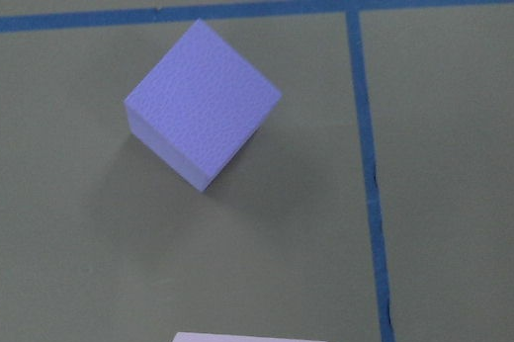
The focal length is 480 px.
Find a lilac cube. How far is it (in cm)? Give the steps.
Position in the image: (204, 99)
Edges: (155, 66), (243, 144)
Size in pixels = sqrt((243 - 155)^2 + (144 - 66)^2) = 118 px
Real size ≈ 5.9 cm
Distance = focal length * real size / size in pixels = 480 * 5.9 / 118 = 24.0 cm
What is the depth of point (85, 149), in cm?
29.3
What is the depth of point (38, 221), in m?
0.287
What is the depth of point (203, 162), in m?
0.245
